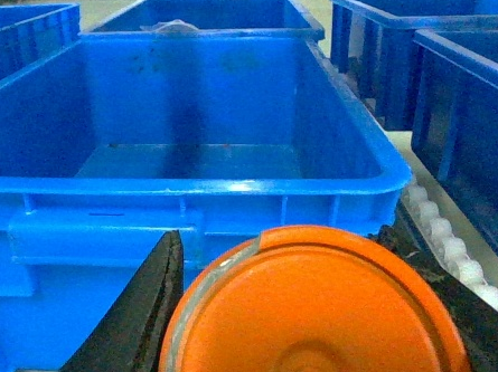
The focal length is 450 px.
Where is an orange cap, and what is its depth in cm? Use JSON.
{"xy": [315, 334], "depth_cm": 6.4}
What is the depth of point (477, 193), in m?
0.477
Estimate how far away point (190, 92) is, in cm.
63.2
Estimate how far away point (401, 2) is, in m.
0.960
